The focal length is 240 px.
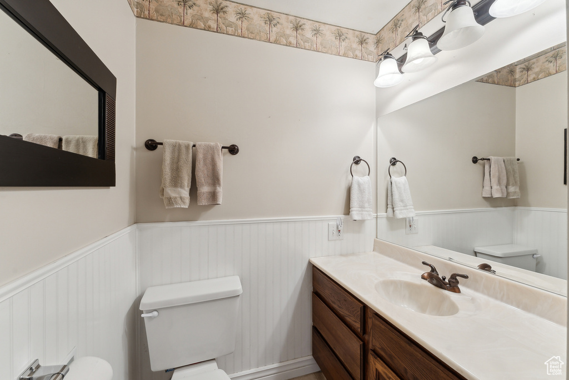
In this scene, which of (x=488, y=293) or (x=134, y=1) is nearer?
(x=488, y=293)

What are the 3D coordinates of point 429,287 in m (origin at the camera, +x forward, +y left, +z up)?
(1.16, -0.72, -0.48)

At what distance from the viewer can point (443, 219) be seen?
1.37 meters

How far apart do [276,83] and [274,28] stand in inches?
13.8

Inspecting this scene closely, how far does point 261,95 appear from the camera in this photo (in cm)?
151

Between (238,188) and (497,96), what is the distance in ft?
4.54

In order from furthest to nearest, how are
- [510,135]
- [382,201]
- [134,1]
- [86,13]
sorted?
[382,201], [134,1], [510,135], [86,13]

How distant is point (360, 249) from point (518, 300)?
88 cm

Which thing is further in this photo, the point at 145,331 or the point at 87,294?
the point at 145,331

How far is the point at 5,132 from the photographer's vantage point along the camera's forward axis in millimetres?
445

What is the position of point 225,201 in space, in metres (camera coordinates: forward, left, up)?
(1.44, 0.36, -0.07)

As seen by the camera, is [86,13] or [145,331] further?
[145,331]

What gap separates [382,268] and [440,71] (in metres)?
1.18

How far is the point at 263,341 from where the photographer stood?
152cm

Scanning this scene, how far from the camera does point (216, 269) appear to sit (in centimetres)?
143

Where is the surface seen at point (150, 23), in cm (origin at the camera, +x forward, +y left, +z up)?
(132, 75, 93)

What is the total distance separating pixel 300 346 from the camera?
1596mm

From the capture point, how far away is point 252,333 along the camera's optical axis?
1.49 m

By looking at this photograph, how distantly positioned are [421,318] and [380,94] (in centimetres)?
147

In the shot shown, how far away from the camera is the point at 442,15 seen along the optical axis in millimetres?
1242

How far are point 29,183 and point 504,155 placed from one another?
1.63m

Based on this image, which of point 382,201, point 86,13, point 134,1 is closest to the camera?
point 86,13

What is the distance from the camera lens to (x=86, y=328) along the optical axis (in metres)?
0.78
